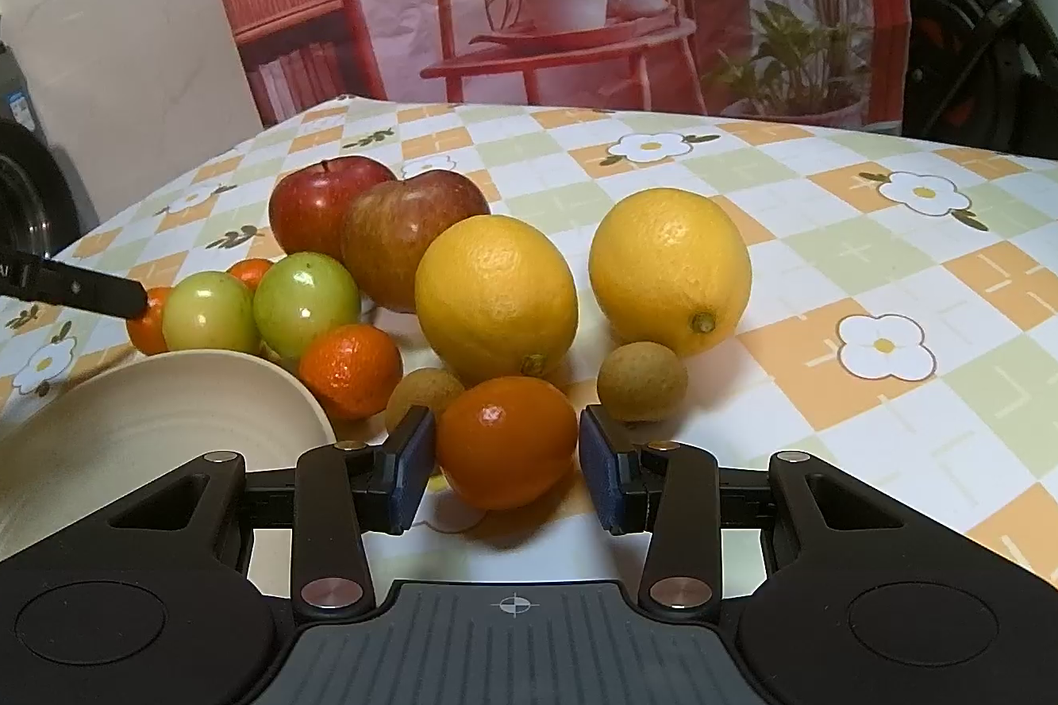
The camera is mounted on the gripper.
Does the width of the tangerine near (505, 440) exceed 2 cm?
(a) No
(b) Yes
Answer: (b) Yes
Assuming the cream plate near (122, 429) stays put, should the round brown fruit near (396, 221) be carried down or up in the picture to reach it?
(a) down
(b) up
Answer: (a) down
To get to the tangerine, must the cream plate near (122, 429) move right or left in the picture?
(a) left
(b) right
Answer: (b) right
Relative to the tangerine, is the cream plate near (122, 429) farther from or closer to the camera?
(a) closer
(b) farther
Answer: (b) farther
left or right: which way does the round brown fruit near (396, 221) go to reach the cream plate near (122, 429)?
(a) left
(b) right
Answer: (a) left
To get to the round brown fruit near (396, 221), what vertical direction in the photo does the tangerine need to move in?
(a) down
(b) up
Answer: (b) up
